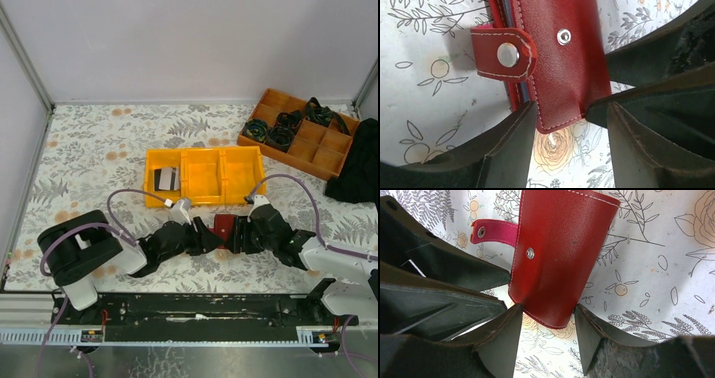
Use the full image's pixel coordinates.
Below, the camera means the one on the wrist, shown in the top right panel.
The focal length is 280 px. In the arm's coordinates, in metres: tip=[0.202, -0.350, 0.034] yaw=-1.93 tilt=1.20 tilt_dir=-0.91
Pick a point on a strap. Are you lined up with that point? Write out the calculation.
Strap: pixel (503, 54)
Spot straight below the gripper: (560, 105)
Gap right in the image ≈ -0.046 m
Gap up in the image ≈ 0.025 m
Image right, in the arm's axes = (cos(yaw), sin(yaw)) = (cos(-1.93), sin(-1.93)) = (-0.352, -0.936)
Image up, in the arm's axes = (-sin(yaw), cos(yaw)) = (0.936, -0.352)
Move = gap right × image right + gap up × image up = -0.046 × (-0.352, -0.936) + 0.025 × (0.936, -0.352) = (0.040, 0.034) m
Goal = tip + move = (0.202, -0.350) + (0.040, 0.034) = (0.242, -0.316) m
Distance to move = √(0.040² + 0.034²) = 0.052 m
Lined up (within 0.02 m)? 0.052 ≥ 0.02, so no
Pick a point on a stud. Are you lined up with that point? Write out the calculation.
Stud: pixel (563, 36)
Spot straight below the gripper: (560, 105)
Gap right in the image ≈ -0.002 m
Gap up in the image ≈ 0.038 m
Image right, in the arm's axes = (cos(yaw), sin(yaw)) = (cos(-1.93), sin(-1.93)) = (-0.352, -0.936)
Image up, in the arm's axes = (-sin(yaw), cos(yaw)) = (0.936, -0.352)
Move = gap right × image right + gap up × image up = -0.002 × (-0.352, -0.936) + 0.038 × (0.936, -0.352) = (0.036, -0.012) m
Goal = tip + move = (0.202, -0.350) + (0.036, -0.012) = (0.238, -0.362) m
Distance to move = √(0.036² + (-0.012)²) = 0.038 m
Lined up (within 0.02 m)? 0.038 ≥ 0.02, so no
